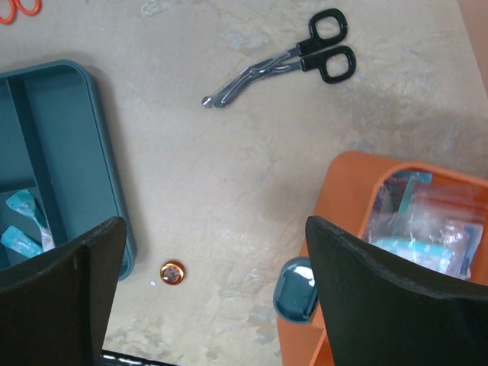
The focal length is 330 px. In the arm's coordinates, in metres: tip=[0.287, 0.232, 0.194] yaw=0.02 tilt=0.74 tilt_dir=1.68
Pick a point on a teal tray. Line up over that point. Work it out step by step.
Teal tray: at (20, 118)
Going straight down, the gripper lands at: (232, 173)
Error right in the image ≈ -0.200 m
Error up in the image ≈ 0.054 m
Image right, in the arm's axes = (cos(yaw), sin(yaw)) = (cos(0.02), sin(0.02)) = (1.000, 0.020)
Image up, in the arm's axes = (-sin(yaw), cos(yaw)) = (-0.020, 1.000)
Move = error right × image right + error up × image up = -0.200 × (1.000, 0.020) + 0.054 × (-0.020, 1.000) = (-0.201, 0.050) m
New position = tip + move = (0.287, 0.232) + (-0.201, 0.050) = (0.086, 0.282) m
Length of the move = √((-0.201)² + 0.050²) = 0.207 m
Lined up before moving (within 0.02 m)? 0.207 ≥ 0.02, so no
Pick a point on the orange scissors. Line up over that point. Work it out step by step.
Orange scissors: at (11, 18)
Going straight down, the gripper lands at: (232, 173)
Error right in the image ≈ -0.210 m
Error up in the image ≈ 0.147 m
Image right, in the arm's axes = (cos(yaw), sin(yaw)) = (cos(0.02), sin(0.02)) = (1.000, 0.020)
Image up, in the arm's axes = (-sin(yaw), cos(yaw)) = (-0.020, 1.000)
Move = error right × image right + error up × image up = -0.210 × (1.000, 0.020) + 0.147 × (-0.020, 1.000) = (-0.213, 0.143) m
New position = tip + move = (0.287, 0.232) + (-0.213, 0.143) = (0.074, 0.375) m
Length of the move = √((-0.213)² + 0.143²) = 0.257 m
Lined up before moving (within 0.02 m)? 0.257 ≥ 0.02, so no
